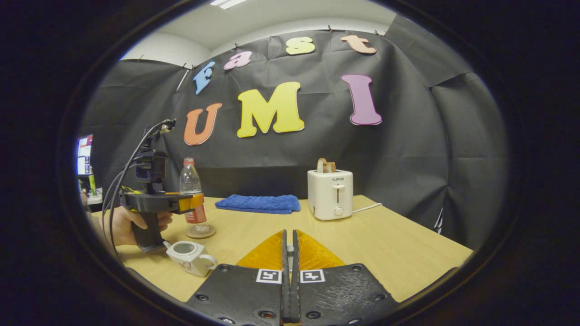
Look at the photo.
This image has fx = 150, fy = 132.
Is distance camera to the spot at pixel (194, 160) smaller than 2000 mm?
Options: Yes | No
Yes
From the camera, how far is the spot at pixel (177, 184)?
Options: 818 mm | 380 mm | 1762 mm
818 mm
what depth is the spot at pixel (179, 129) at
Options: 823 mm | 1519 mm
823 mm
What's the camera depth reading for the spot at pixel (237, 189)?
Options: 386 mm | 206 mm | 724 mm
724 mm
is the spot at pixel (380, 162) closer than 420 mm to the camera
Options: No | Yes
No
